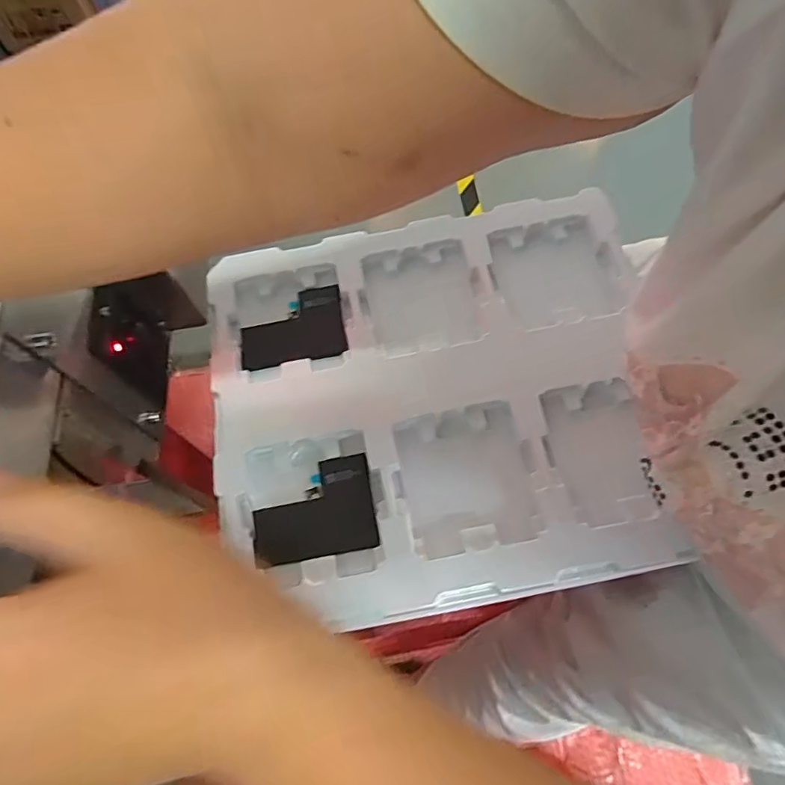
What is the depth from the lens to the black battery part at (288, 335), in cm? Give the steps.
Edges: (240, 339), (344, 320)
Real size across the line of sight ≈ 8.0 cm
Size in the image = √((344 − 240)² + (339 − 320)²) = 106 px
Focal length ≈ 520 px
Distance = focal length × real size / size in the image = 520 × 8.0 / 106 = 39.2 cm
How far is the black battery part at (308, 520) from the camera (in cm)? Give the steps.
Edges: (252, 523), (373, 499)
Real size across the line of sight ≈ 7.9 cm
Size in the image = √((373 − 252)² + (523 − 499)²) = 123 px
Distance = focal length × real size / size in the image = 520 × 7.9 / 123 = 33.4 cm
